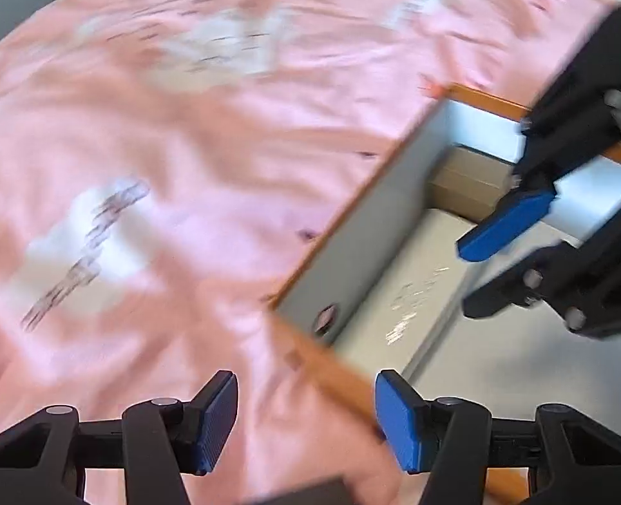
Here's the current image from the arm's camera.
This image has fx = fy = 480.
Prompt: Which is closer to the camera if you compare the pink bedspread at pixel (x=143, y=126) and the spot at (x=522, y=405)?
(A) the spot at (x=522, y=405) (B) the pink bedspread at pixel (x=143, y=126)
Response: (A) the spot at (x=522, y=405)

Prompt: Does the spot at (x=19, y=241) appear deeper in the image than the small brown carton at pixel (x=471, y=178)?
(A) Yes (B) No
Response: (A) Yes

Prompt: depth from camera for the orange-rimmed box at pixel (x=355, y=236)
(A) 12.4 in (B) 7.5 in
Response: (A) 12.4 in

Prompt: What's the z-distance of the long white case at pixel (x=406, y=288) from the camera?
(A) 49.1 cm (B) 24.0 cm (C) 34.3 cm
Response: (C) 34.3 cm

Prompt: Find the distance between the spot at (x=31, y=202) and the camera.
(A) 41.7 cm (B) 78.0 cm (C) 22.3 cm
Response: (A) 41.7 cm

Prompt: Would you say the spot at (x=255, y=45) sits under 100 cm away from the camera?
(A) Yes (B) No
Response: (A) Yes

